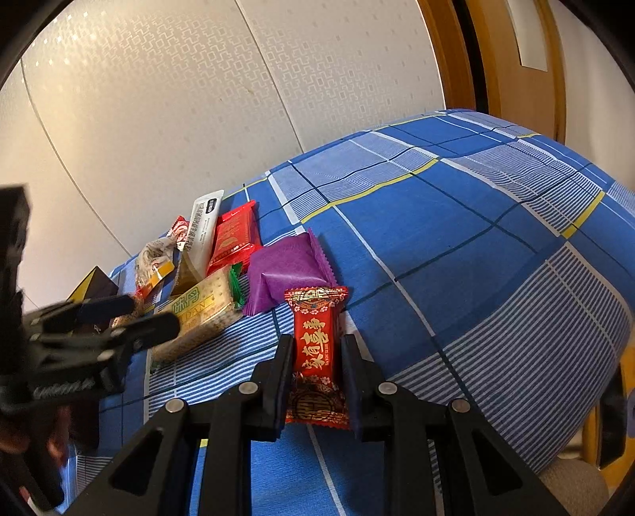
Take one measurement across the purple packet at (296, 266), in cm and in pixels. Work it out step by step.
Real size ≈ 5.3 cm
Endpoints: (249, 283), (325, 256)
Apparent size = √((325 - 249)² + (283 - 256)²) = 81 px
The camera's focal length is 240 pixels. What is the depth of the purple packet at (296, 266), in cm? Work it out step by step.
Distance = focal length × real size / apparent size = 240 × 5.3 / 81 = 15.7 cm
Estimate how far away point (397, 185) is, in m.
0.21
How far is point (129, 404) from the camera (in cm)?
14.4
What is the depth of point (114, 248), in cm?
35.7
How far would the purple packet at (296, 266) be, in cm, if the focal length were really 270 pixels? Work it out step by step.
Distance = focal length × real size / apparent size = 270 × 5.3 / 81 = 17.7 cm
